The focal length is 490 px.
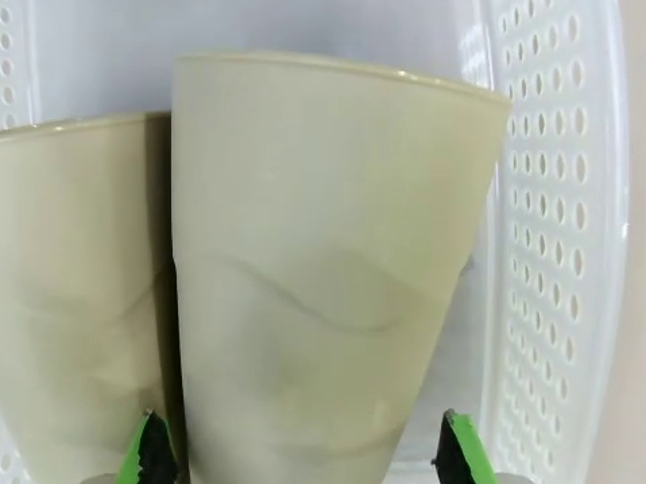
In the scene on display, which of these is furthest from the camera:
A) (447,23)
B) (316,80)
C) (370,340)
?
(447,23)

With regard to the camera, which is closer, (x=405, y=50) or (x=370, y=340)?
(x=370, y=340)

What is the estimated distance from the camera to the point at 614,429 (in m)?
0.18

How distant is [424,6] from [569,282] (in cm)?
11.4

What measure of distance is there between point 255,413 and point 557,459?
0.09 metres

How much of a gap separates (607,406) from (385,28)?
0.593 ft

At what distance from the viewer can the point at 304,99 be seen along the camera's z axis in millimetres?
85

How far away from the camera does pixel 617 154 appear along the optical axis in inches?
3.76

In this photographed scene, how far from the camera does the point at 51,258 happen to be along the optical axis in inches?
4.02

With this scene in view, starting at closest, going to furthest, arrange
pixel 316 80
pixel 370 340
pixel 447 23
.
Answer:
1. pixel 316 80
2. pixel 370 340
3. pixel 447 23

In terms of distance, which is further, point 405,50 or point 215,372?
point 405,50

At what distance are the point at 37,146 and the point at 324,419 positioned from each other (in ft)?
0.30

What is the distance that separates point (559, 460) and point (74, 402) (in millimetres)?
138

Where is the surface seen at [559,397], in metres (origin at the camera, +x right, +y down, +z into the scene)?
(0.069, 0.043, 0.125)

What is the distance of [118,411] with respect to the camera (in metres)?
0.12

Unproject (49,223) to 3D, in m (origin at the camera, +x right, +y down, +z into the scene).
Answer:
(-0.062, -0.005, 0.099)

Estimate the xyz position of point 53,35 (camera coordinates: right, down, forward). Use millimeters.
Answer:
(-122, -98, 188)

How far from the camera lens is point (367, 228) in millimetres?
94

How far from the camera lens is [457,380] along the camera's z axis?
7.39 inches

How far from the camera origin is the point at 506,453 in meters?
0.17

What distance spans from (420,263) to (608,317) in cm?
4.9

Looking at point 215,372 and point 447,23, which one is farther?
point 447,23

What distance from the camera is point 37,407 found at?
114 mm
